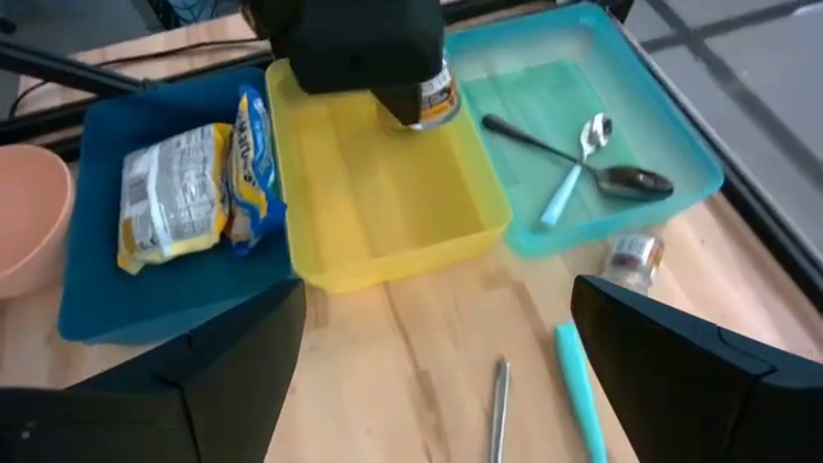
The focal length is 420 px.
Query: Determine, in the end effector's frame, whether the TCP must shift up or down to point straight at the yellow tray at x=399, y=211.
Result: Down
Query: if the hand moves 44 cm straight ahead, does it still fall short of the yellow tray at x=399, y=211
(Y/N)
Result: N
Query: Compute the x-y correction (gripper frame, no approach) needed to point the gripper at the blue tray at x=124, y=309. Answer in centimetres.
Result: 27.6 cm left and 15.0 cm down
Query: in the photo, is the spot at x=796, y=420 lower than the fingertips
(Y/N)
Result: Y
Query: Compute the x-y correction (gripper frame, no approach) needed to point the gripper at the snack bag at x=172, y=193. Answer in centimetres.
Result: 23.3 cm left and 5.1 cm down
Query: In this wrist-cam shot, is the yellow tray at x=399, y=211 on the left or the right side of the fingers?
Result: Left
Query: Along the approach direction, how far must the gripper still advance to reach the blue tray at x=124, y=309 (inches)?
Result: 9.3 in
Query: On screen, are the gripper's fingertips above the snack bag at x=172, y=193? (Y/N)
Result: N
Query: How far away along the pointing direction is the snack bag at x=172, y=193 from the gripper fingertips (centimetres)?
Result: 28.0 cm
